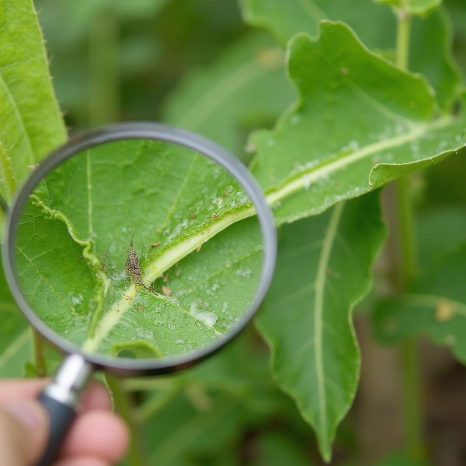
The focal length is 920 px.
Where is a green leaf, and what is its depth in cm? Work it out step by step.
Pixel: (321, 309)
Opposite edges: (323, 457), (336, 205)
Span in pixels = sqrt((336 - 323)^2 + (457 - 205)^2) = 252 px
Real span ≈ 7.7 cm
Depth = focal length * real span / span in pixels = 920 * 7.7 / 252 = 28.1 cm
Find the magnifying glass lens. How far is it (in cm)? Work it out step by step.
Pixel: (138, 250)
Opposite edges: (13, 241), (261, 258)
Span in pixels = sqrt((261 - 13)^2 + (258 - 241)^2) = 249 px
Real span ≈ 6.6 cm
Depth = focal length * real span / span in pixels = 920 * 6.6 / 249 = 24.4 cm
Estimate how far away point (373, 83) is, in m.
0.28
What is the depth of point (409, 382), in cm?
36.3
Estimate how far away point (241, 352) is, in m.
0.42
